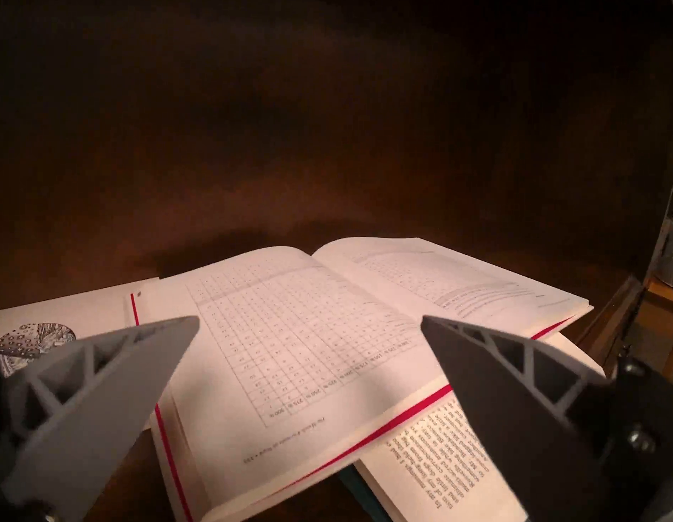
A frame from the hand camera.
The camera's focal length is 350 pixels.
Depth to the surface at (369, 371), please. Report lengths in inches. About 8.0 in from the camera.
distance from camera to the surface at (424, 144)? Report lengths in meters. 0.502 m or so.
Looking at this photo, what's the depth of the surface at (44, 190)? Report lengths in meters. Somewhere near 0.245 m.
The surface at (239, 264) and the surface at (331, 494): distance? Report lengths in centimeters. approx 20.8 cm
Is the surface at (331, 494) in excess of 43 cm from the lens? no
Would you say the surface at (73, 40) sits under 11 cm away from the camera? no
